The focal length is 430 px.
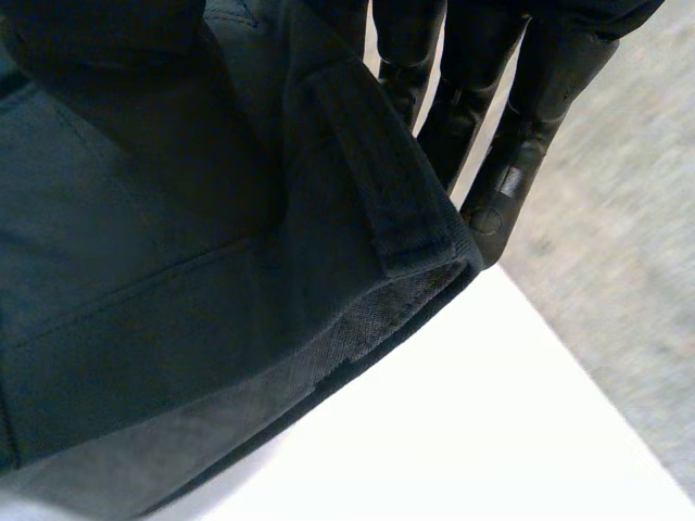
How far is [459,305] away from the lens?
20.60 inches

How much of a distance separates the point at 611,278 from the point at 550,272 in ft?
0.26

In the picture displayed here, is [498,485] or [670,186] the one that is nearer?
[498,485]

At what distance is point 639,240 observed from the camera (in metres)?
0.56

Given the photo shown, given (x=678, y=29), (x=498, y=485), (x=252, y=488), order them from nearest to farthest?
1. (x=252, y=488)
2. (x=498, y=485)
3. (x=678, y=29)

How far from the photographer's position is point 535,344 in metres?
0.59

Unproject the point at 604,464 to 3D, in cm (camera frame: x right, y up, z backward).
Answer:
(30.8, -24.5, -50.1)

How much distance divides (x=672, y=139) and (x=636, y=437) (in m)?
0.41

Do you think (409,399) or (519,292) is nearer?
(409,399)

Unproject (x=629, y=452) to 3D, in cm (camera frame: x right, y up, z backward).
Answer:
(37.7, -25.8, -55.9)

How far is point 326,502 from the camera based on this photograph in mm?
269

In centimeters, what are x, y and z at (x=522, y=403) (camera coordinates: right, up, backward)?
(19.9, -16.3, -47.4)

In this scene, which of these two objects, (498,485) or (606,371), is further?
(606,371)

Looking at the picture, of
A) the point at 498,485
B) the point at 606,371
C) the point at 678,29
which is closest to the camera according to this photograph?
the point at 498,485

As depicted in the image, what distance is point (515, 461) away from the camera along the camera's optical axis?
401 millimetres

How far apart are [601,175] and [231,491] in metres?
0.58

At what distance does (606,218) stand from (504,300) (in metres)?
0.17

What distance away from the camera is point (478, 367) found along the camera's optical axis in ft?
1.52

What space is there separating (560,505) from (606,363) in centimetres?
28.4

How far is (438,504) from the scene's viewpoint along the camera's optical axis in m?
0.32

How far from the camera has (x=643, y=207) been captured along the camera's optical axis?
0.55 m

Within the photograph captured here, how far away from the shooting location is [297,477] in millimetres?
269

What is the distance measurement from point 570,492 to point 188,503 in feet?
1.26
